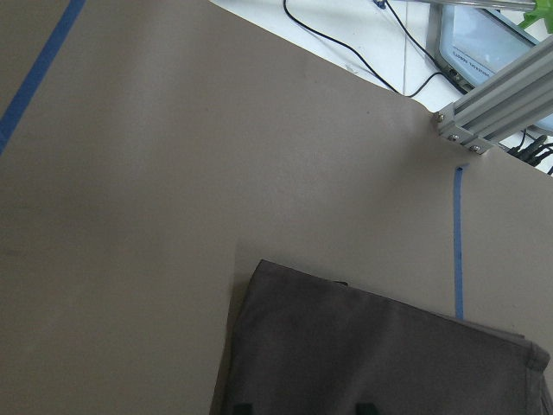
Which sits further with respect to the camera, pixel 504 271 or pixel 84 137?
pixel 504 271

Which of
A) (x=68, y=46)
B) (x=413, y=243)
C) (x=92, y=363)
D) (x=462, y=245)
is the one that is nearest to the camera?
(x=92, y=363)

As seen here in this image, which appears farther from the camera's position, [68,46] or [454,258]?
[454,258]

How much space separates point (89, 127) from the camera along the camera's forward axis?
0.290 meters

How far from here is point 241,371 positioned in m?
0.279

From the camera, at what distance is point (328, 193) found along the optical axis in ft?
1.191

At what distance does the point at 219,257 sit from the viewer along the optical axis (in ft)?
0.984

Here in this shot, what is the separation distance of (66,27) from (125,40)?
0.143ft

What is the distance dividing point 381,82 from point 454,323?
38.0cm

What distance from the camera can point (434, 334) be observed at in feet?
1.180

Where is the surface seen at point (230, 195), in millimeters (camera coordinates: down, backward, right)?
(-11, -320, -37)

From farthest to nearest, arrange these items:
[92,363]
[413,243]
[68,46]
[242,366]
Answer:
[413,243] → [68,46] → [242,366] → [92,363]

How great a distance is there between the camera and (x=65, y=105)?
11.35 inches

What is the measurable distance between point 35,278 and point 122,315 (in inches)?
2.21

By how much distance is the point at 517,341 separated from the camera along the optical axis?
0.399 metres

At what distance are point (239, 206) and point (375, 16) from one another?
19.48 inches

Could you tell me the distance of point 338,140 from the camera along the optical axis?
389mm

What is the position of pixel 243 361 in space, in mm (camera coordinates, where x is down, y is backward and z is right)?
(106, -282, -24)

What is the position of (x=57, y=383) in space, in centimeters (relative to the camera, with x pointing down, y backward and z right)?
(10.1, -23.3, -12.8)

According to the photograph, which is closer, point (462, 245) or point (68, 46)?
point (68, 46)

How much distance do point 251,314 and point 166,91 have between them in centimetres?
19.0

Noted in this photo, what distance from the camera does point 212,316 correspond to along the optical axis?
283 mm

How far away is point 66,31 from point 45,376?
0.247 metres
